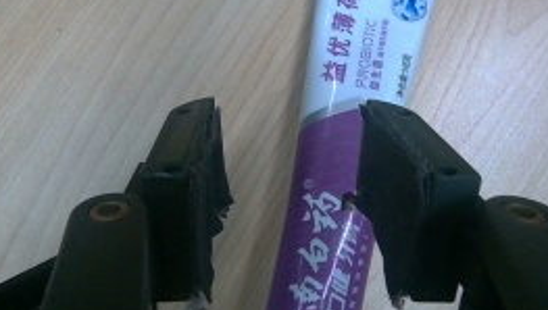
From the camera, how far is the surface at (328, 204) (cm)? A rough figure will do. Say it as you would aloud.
Fifteen centimetres.
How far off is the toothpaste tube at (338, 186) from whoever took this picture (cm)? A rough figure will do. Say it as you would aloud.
Fifteen centimetres.
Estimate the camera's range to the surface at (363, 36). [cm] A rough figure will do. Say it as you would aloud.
Sixteen centimetres.
